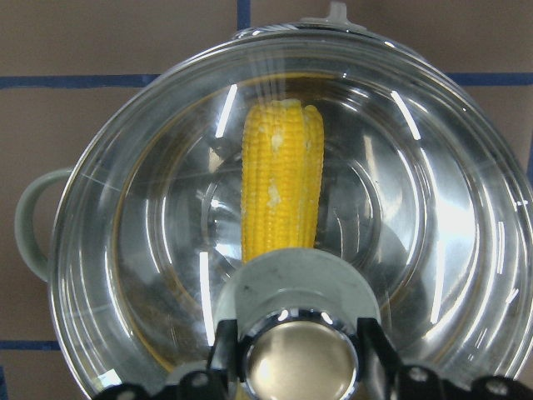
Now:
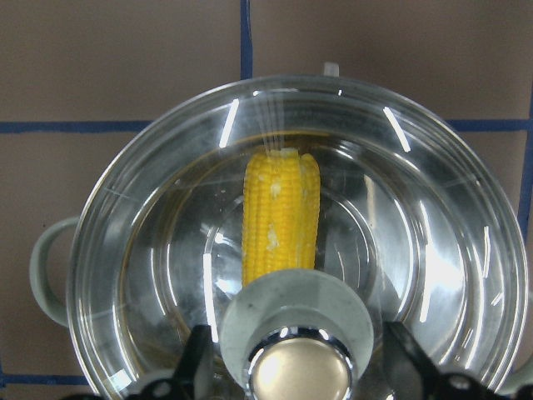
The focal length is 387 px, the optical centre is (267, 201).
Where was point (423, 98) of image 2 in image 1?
[431, 49]
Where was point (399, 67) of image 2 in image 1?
[406, 15]
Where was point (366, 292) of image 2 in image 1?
[371, 249]
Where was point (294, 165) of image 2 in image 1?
[297, 115]
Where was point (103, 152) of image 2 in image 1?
[92, 109]
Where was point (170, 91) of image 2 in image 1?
[161, 41]
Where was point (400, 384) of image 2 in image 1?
on the gripper
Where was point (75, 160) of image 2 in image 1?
[62, 117]
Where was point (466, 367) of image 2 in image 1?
[474, 324]
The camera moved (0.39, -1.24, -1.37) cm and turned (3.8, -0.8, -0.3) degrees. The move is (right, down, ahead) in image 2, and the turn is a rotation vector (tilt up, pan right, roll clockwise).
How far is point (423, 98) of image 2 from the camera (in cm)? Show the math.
Match in image 1: (431, 49)
Lens distortion: small
Without the rotation = (431, 49) rotated by (-3.8, 0.8, 0.3) degrees = (434, 78)
Parallax in y = 78 - 98 = -20 px
Pixels from centre = 78 - 201 = -123 px
Depth = (focal length * move down - pixels from centre * move ahead) / parallax = (387 * (-1.24) - (-123) * (-1.37)) / (-20) = (-479.88 - 168.51) / (-20) = -648.39 / (-20) = 32.4 cm
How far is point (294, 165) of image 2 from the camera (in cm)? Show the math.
Match in image 1: (297, 115)
Lens distortion: small
Without the rotation = (297, 115) rotated by (-3.8, 0.8, 0.3) degrees = (302, 142)
Parallax in y = 142 - 165 = -23 px
Pixels from centre = 142 - 201 = -59 px
Depth = (focal length * move down - pixels from centre * move ahead) / parallax = (387 * (-1.24) - (-59) * (-1.37)) / (-23) = (-479.88 - 80.83) / (-23) = -560.71 / (-23) = 24.4 cm
